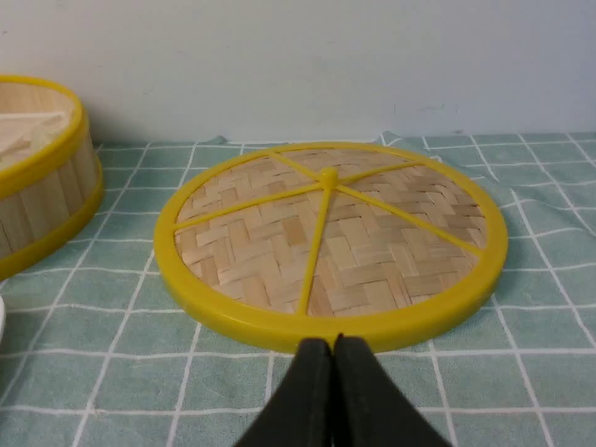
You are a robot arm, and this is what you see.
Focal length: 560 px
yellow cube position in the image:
yellow cube not visible
measured distance the surface at <157, 280> to the surface at <333, 260>:
117 mm
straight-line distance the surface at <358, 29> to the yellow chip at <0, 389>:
not visible
lid (x, y):
<332, 248>
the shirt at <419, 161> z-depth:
not in view
